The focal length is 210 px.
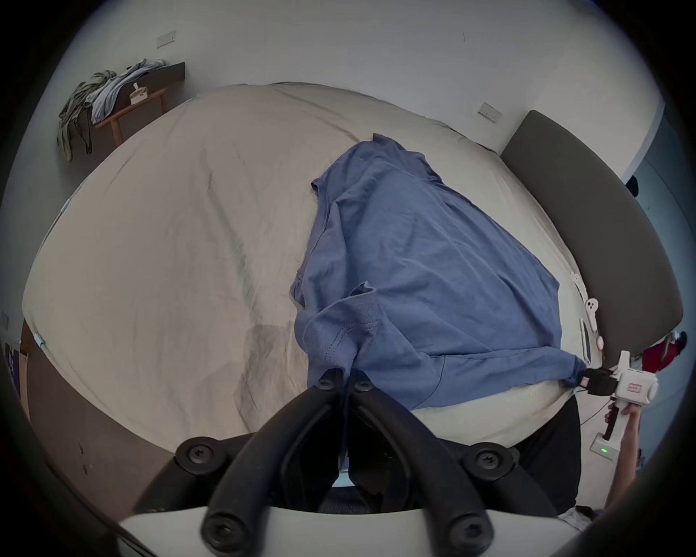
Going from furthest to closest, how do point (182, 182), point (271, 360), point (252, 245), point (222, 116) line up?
point (222, 116)
point (182, 182)
point (252, 245)
point (271, 360)

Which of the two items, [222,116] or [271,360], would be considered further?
[222,116]

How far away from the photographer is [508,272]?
35.0cm

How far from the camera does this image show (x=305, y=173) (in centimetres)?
34.8

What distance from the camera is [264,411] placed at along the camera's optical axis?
0.162 m

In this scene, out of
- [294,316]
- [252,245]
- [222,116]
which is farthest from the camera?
[222,116]

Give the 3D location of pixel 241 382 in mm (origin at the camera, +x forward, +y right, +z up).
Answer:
(170, -104, -100)

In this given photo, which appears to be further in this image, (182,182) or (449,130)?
(449,130)

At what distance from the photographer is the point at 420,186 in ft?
1.339

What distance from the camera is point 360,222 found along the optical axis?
0.305 m

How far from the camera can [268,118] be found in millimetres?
468

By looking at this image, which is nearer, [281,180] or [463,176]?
[281,180]

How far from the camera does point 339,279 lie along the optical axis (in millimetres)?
221

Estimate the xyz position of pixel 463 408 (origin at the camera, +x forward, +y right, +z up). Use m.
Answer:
(0.203, 0.146, -0.163)

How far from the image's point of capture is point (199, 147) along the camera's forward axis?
34.1 centimetres

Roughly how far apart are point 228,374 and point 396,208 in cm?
34.6

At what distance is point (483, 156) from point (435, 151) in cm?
54.7

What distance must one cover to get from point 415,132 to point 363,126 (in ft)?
0.929

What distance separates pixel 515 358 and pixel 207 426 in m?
0.420

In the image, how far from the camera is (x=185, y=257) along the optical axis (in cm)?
21.6

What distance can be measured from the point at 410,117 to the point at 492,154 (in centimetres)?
69.4

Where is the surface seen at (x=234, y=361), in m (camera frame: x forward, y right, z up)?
(0.178, -0.115, -0.082)

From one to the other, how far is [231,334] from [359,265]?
0.569 feet
